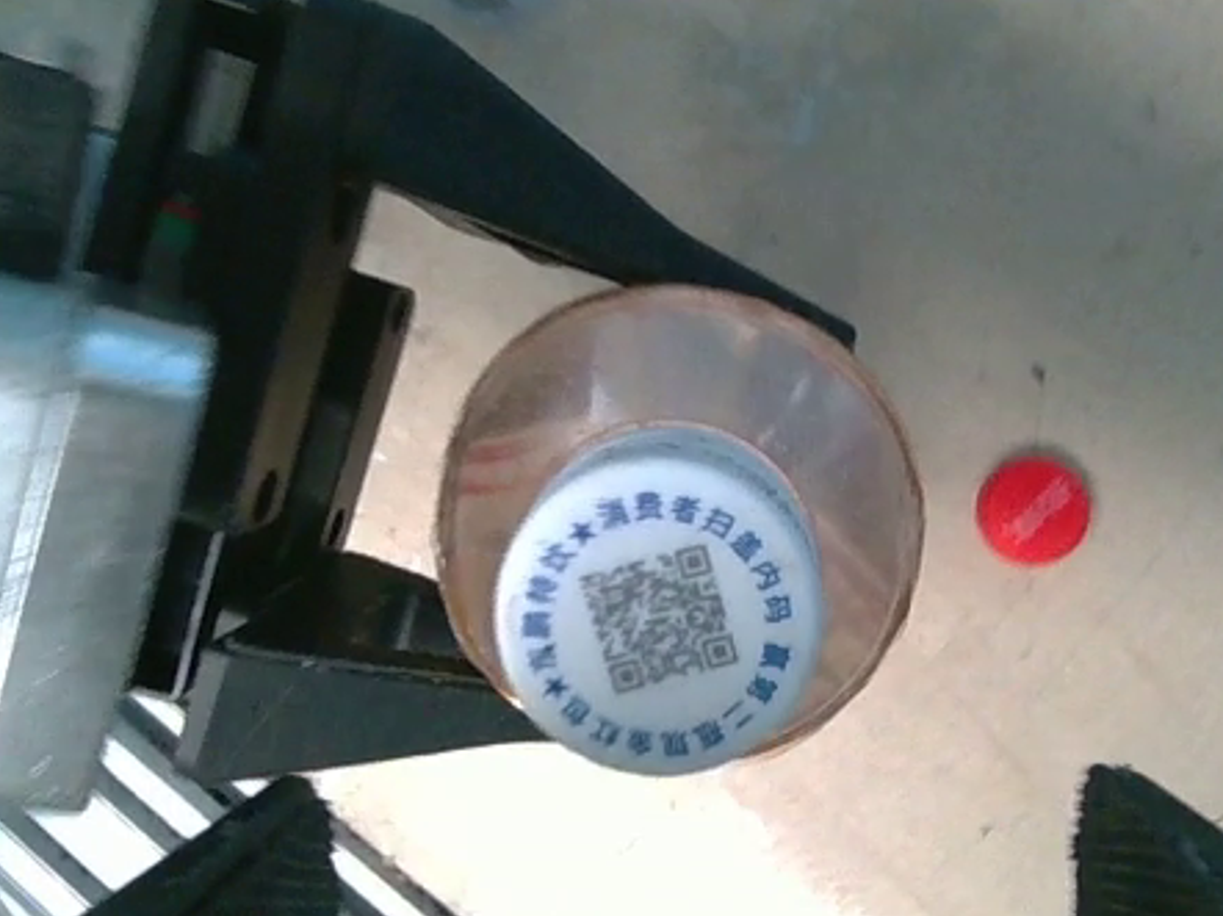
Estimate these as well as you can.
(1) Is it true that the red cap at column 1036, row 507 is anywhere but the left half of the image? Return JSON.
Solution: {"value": "yes"}
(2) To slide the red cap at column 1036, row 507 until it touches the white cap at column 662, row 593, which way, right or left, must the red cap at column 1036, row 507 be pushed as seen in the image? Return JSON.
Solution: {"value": "left"}
